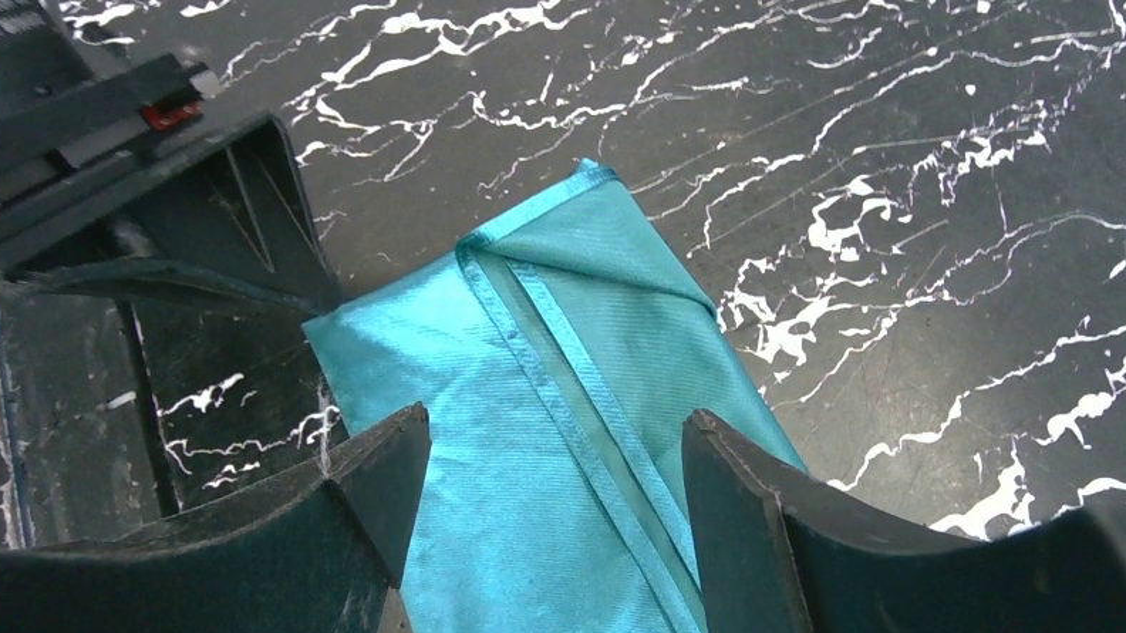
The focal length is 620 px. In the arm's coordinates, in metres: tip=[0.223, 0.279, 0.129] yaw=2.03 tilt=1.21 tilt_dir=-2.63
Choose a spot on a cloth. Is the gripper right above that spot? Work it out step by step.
Cloth: pixel (553, 344)
Going straight down, the gripper lands at: (596, 477)
Error right in the picture ≈ -0.017 m
Error up in the picture ≈ 0.055 m
Picture right, in the arm's axes = (cos(yaw), sin(yaw)) = (cos(2.03), sin(2.03)) = (-0.443, 0.896)
Picture up, in the arm's axes = (-sin(yaw), cos(yaw)) = (-0.896, -0.443)
Move = error right × picture right + error up × picture up = -0.017 × (-0.443, 0.896) + 0.055 × (-0.896, -0.443) = (-0.042, -0.040) m
New position = tip + move = (0.223, 0.279) + (-0.042, -0.040) = (0.181, 0.239) m
Distance to move = √((-0.042)² + (-0.040)²) = 0.058 m
Lined up (within 0.02 m)? 0.058 ≥ 0.02, so no
